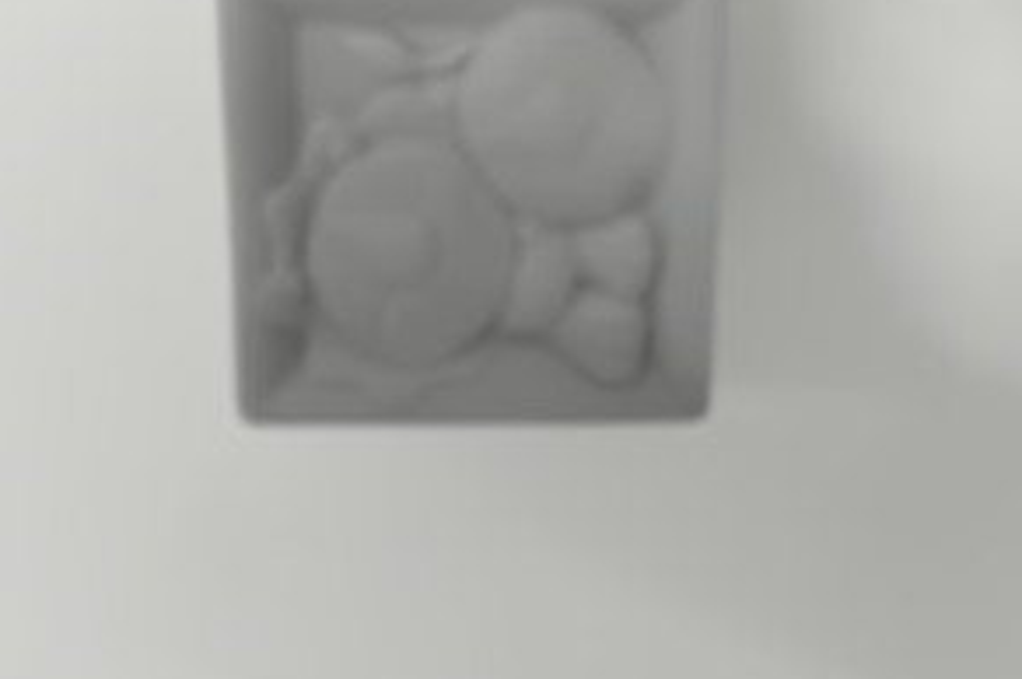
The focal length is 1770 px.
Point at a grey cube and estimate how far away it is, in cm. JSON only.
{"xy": [467, 71], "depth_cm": 18.8}
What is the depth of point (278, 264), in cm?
19.2
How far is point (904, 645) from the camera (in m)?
0.261
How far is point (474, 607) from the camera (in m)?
0.259
